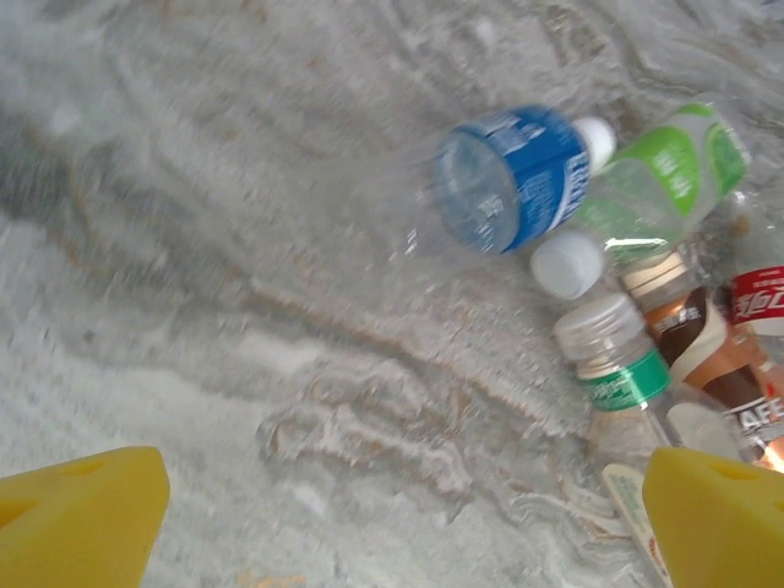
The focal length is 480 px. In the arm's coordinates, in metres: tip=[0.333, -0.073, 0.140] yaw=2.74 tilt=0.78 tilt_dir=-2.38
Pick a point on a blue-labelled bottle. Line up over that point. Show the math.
Blue-labelled bottle: at (508, 183)
Where the gripper would land: (295, 445)
Gap right in the image ~ 0.072 m
Gap up in the image ~ 0.107 m
Image right, in the arm's axes = (cos(yaw), sin(yaw)) = (cos(2.74), sin(2.74)) = (-0.920, 0.391)
Image up, in the arm's axes = (-sin(yaw), cos(yaw)) = (-0.391, -0.920)
Move = gap right * image right + gap up * image up = 0.072 * (-0.920, 0.391) + 0.107 * (-0.391, -0.920) = (-0.108, -0.070) m
Goal = tip + move = (0.333, -0.073) + (-0.108, -0.070) = (0.225, -0.143) m
Length of the move = sqrt((-0.108)**2 + (-0.070)**2) = 0.129 m
Lined up already (within 0.02 m)? 0.129 >= 0.02, so no
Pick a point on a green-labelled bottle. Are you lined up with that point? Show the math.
Green-labelled bottle: at (667, 177)
Where the gripper would land: (295, 445)
Gap right in the image ~ 0.170 m
Gap up in the image ~ 0.130 m
Image right, in the arm's axes = (cos(yaw), sin(yaw)) = (cos(2.74), sin(2.74)) = (-0.920, 0.391)
Image up, in the arm's axes = (-sin(yaw), cos(yaw)) = (-0.391, -0.920)
Move = gap right * image right + gap up * image up = 0.170 * (-0.920, 0.391) + 0.130 * (-0.391, -0.920) = (-0.207, -0.053) m
Goal = tip + move = (0.333, -0.073) + (-0.207, -0.053) = (0.126, -0.126) m
Length of the move = sqrt((-0.207)**2 + (-0.053)**2) = 0.214 m
Lined up (within 0.02 m)? 0.214 >= 0.02, so no
